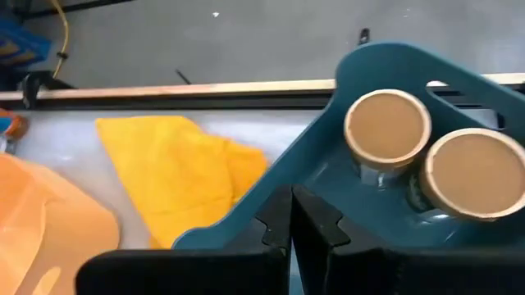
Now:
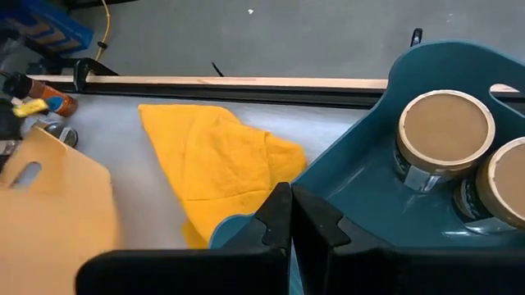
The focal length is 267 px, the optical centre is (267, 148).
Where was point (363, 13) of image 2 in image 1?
[326, 12]
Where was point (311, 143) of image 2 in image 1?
[270, 147]
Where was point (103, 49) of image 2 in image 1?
[64, 59]
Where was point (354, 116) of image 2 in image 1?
[310, 117]
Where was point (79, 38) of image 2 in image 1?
[36, 50]
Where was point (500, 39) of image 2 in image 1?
[453, 33]
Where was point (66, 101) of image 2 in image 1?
[15, 121]
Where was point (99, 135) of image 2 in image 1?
[56, 154]
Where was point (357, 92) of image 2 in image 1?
[313, 93]
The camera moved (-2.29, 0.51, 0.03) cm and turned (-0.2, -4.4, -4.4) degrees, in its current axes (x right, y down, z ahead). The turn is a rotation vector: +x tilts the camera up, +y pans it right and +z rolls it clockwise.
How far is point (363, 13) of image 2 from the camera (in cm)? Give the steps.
In image 1: (326, 12)
Lens distortion: small
Corrected for the turn = (326, 12) rotated by (0.2, 4.4, 4.4) degrees = (359, 14)
Parallax in x = 359 − 363 = -4 px, too small to triangulate
Depth ≈ 138.0 cm
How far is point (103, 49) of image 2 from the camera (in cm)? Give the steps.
In image 1: (64, 59)
Lens distortion: small
Corrected for the turn = (64, 59) rotated by (0.2, 4.4, 4.4) degrees = (101, 49)
Parallax in x = 101 − 103 = -2 px, too small to triangulate
Depth ≈ 215.8 cm
